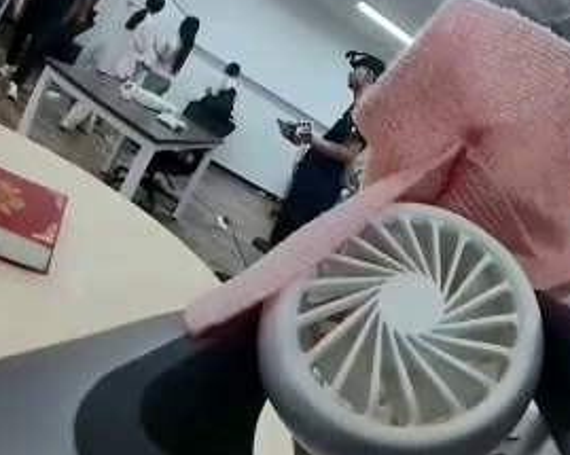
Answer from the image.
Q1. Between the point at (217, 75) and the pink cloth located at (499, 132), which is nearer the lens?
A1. pink cloth located at (499, 132)

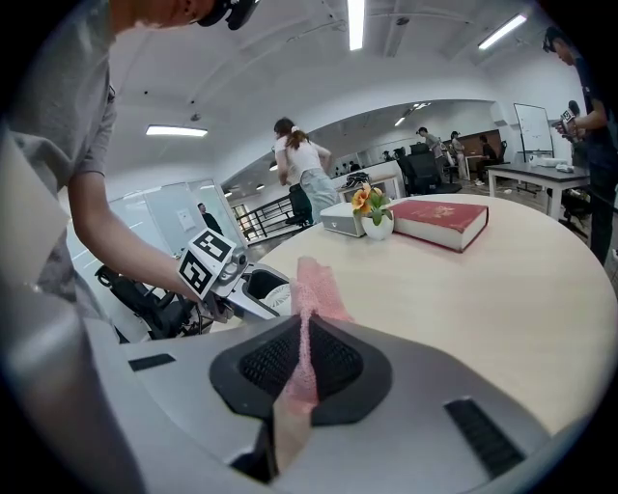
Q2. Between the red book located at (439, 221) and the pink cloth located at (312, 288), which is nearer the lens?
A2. pink cloth

